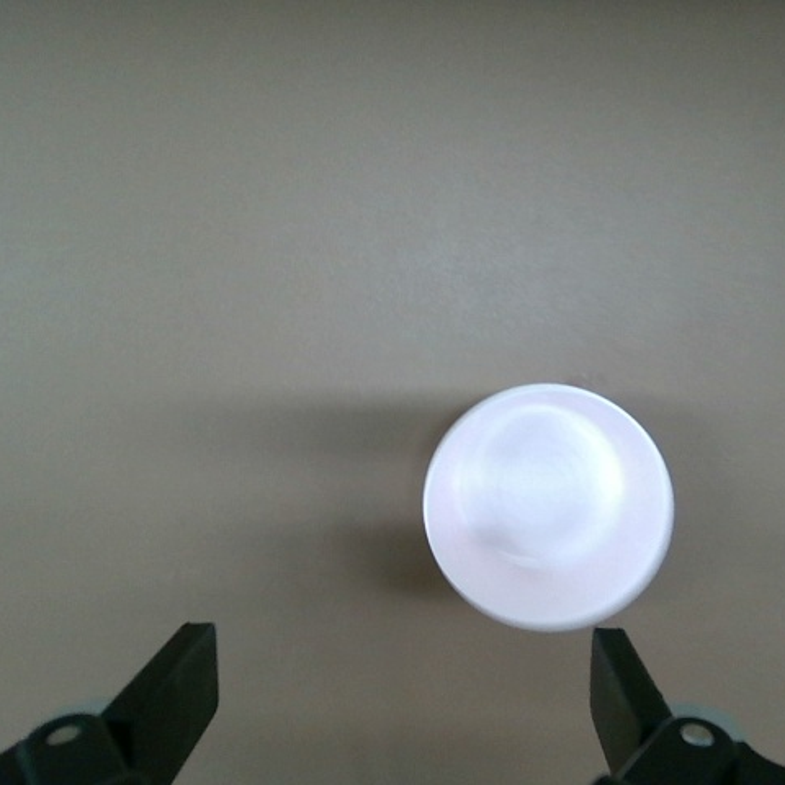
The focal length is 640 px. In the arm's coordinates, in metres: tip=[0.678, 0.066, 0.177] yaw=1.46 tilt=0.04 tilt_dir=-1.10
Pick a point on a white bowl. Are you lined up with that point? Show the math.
White bowl: pixel (548, 497)
Where the gripper would land: (438, 481)
Offset right in the picture ≈ 0.060 m
Offset up in the picture ≈ -0.012 m
Picture right, in the arm's axes = (cos(yaw), sin(yaw)) = (cos(1.46), sin(1.46)) = (0.111, 0.994)
Picture up, in the arm's axes = (-sin(yaw), cos(yaw)) = (-0.994, 0.111)
Move = offset right × picture right + offset up × picture up = 0.060 × (0.111, 0.994) + (-0.012) × (-0.994, 0.111) = (0.019, 0.058) m
Goal = tip + move = (0.678, 0.066) + (0.019, 0.058) = (0.697, 0.124) m
Length of the move = √(0.019² + 0.058²) = 0.061 m
Lined up (within 0.02 m)? 0.061 ≥ 0.02, so no
